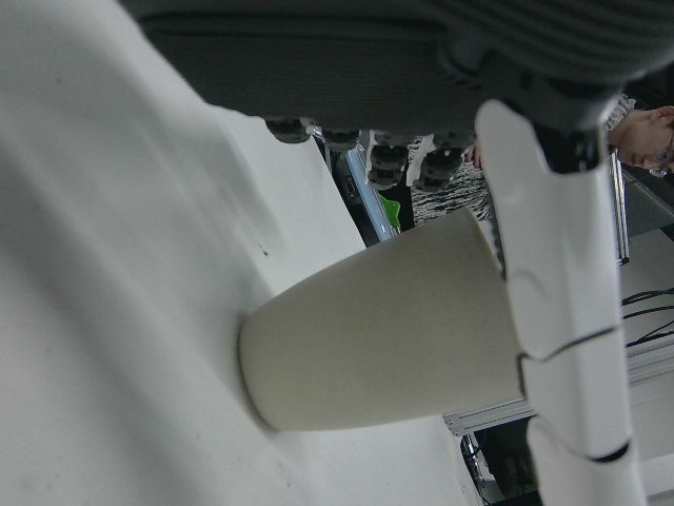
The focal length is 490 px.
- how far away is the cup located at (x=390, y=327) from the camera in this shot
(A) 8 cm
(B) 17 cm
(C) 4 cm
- (B)
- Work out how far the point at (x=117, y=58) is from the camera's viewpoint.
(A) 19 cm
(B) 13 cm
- (A)
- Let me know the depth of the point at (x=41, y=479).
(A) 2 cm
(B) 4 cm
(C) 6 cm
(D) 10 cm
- (D)
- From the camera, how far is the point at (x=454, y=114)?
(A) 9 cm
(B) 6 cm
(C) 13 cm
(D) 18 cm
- (A)
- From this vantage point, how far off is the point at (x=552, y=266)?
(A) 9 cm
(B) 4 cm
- (A)
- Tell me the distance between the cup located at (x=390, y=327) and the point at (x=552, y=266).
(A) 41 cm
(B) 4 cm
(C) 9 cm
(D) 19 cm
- (C)
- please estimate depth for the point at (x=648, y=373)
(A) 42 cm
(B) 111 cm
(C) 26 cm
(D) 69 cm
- (D)
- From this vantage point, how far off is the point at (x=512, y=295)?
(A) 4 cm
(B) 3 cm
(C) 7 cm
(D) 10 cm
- (D)
